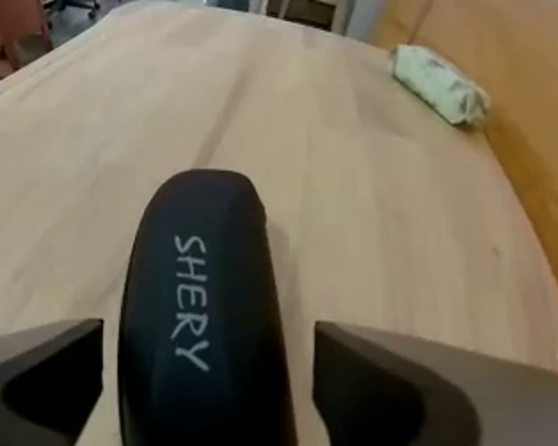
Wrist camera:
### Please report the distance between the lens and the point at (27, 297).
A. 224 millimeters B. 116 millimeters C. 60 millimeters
B

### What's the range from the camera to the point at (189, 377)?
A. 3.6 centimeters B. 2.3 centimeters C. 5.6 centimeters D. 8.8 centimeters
D

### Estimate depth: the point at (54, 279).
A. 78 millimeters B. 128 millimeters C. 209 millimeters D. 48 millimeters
B

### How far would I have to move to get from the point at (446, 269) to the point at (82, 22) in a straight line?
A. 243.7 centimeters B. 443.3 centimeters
A

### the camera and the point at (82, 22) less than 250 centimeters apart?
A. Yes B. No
A

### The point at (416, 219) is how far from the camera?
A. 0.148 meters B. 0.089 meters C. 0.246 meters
C

